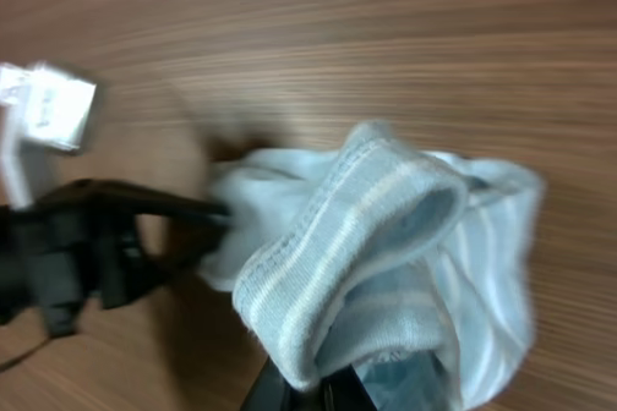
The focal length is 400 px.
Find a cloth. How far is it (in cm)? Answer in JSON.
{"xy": [333, 208], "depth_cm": 8.0}
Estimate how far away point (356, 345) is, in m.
0.086
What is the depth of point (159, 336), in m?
0.299
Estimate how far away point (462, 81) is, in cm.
18.8
